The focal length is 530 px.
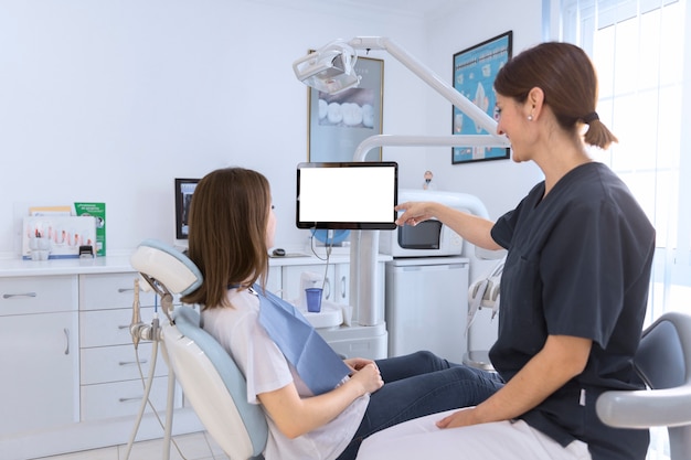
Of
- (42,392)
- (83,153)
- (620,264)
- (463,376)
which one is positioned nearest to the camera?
(620,264)

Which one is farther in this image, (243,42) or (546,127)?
(243,42)

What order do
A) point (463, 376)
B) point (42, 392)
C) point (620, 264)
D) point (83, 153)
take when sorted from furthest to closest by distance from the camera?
point (83, 153) > point (42, 392) > point (463, 376) > point (620, 264)

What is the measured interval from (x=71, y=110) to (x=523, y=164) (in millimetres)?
2416

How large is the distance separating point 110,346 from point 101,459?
0.50 m

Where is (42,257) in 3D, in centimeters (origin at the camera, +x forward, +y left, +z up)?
(262, 149, -14)

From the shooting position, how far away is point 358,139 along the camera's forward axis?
349 cm

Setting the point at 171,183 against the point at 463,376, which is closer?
the point at 463,376

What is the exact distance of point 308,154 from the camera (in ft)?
10.9

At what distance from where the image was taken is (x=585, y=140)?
3.39 feet

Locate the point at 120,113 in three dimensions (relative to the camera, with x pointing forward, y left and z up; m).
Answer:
(2.87, 1.21, 0.63)

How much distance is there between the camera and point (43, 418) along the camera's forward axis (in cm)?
232

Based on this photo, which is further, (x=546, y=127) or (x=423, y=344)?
(x=423, y=344)

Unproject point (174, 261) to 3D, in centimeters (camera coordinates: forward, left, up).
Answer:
(109, 35, -7)

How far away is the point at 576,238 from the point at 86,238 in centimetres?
255

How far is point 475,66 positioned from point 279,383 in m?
2.70

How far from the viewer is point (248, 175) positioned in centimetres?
120

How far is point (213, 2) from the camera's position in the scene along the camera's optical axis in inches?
120

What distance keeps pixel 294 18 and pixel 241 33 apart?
0.36 meters

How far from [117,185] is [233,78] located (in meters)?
0.90

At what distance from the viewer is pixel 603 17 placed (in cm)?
241

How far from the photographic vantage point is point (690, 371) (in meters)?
0.96

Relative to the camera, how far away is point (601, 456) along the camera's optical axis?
94 centimetres
